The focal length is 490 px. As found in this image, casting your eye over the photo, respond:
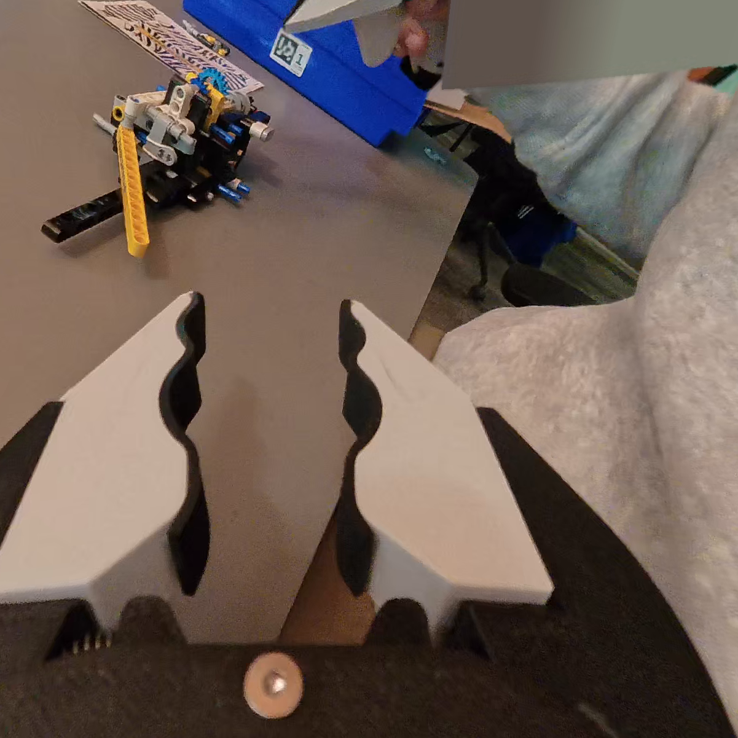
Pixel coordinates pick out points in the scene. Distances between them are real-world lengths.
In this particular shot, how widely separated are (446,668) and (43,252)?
22.2cm

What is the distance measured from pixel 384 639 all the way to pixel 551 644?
0.76 inches

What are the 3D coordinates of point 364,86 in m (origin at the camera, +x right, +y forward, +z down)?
(-0.010, 0.508, -0.293)

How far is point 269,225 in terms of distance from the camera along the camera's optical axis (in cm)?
32.0

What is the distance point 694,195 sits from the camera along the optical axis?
262 millimetres

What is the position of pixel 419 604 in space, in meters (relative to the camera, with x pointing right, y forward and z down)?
(0.006, 0.070, 0.031)

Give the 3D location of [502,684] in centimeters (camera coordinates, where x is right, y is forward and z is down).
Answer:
(1.3, 5.5, 3.2)

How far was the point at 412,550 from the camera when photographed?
7.1 centimetres

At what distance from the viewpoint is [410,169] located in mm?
565

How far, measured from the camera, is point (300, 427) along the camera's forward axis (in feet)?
0.732

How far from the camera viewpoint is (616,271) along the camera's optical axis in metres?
4.000

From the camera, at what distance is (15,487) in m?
0.068

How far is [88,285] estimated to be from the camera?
199 millimetres

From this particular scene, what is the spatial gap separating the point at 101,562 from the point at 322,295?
25.1 cm

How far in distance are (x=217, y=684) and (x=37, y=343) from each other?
16.8 centimetres

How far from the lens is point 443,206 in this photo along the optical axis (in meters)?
0.543
